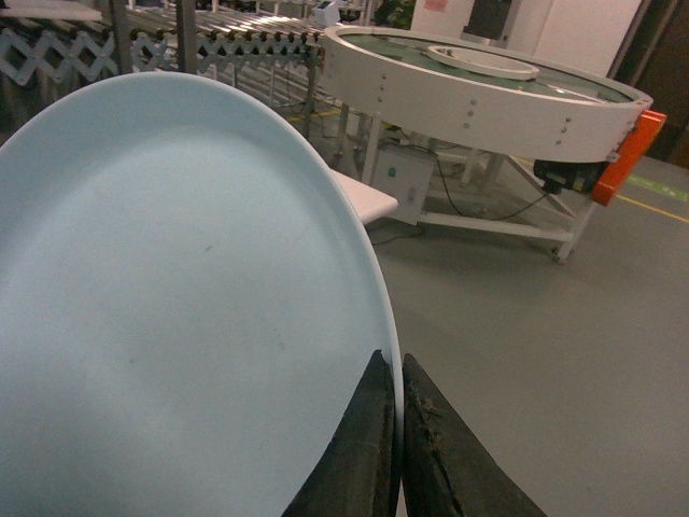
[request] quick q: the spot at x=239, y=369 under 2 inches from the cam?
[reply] No.
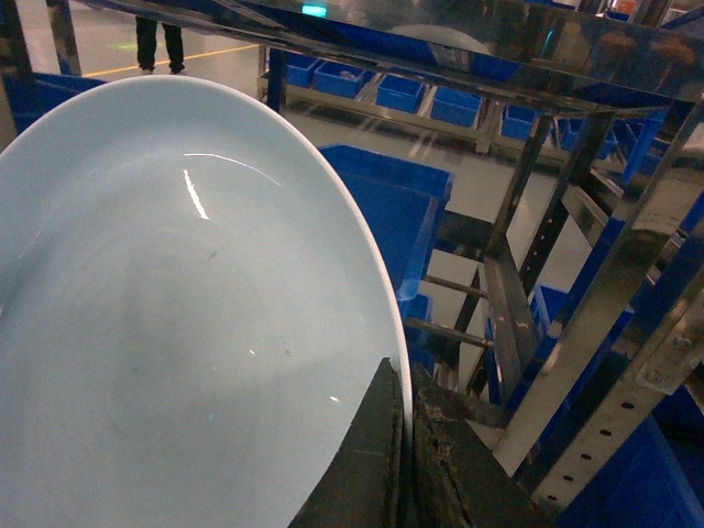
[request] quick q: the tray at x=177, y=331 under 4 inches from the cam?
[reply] No.
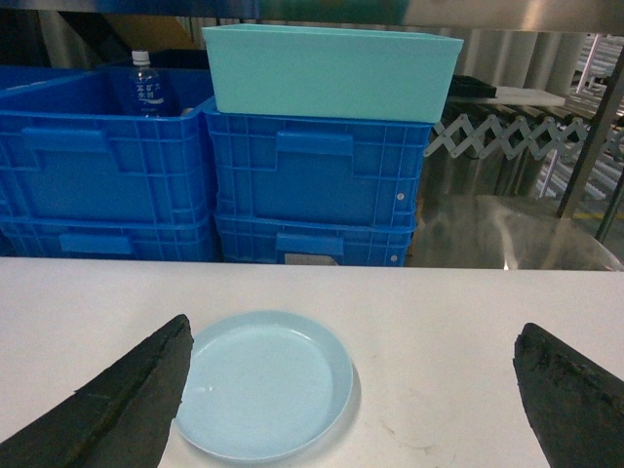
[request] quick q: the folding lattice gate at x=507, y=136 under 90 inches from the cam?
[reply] Yes.
